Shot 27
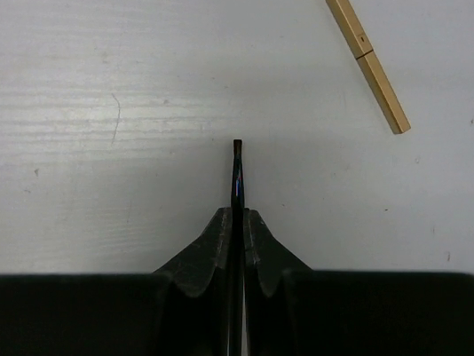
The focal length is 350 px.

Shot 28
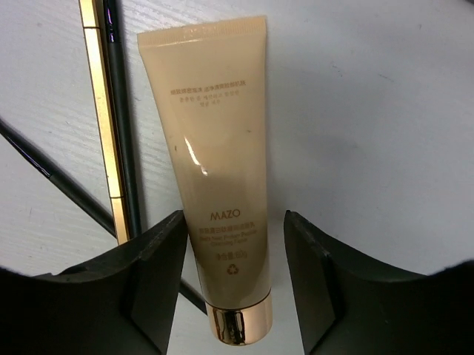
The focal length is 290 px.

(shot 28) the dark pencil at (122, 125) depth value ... 131 mm
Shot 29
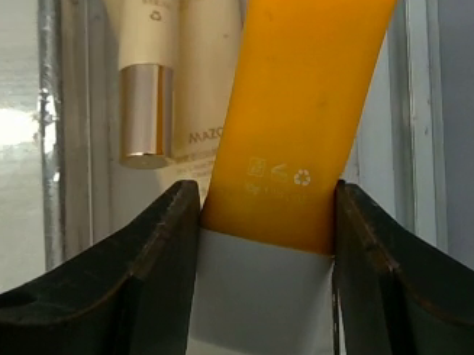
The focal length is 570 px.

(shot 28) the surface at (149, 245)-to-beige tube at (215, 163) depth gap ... 22 mm
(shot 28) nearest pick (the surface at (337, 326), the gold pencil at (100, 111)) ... the surface at (337, 326)
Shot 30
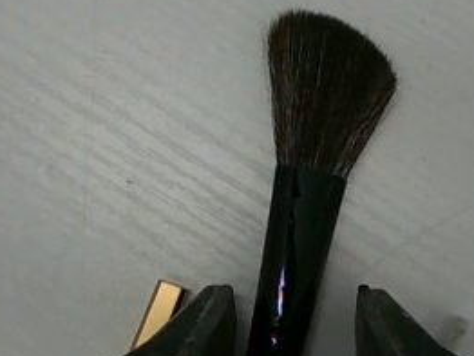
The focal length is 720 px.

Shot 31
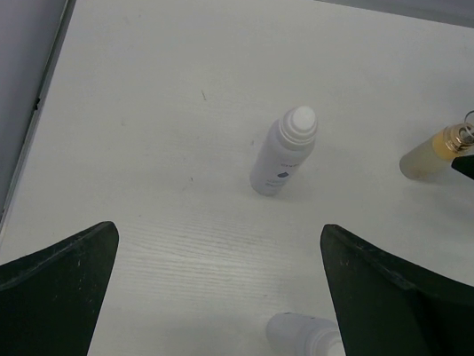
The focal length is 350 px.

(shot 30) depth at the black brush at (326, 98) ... 153 mm
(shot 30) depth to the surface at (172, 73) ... 160 mm
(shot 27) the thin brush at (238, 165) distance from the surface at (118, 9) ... 79 mm
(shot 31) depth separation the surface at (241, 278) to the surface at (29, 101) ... 67 mm
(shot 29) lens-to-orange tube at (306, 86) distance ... 130 mm
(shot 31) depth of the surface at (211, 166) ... 423 mm
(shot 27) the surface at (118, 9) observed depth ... 137 mm
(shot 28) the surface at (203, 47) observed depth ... 112 mm
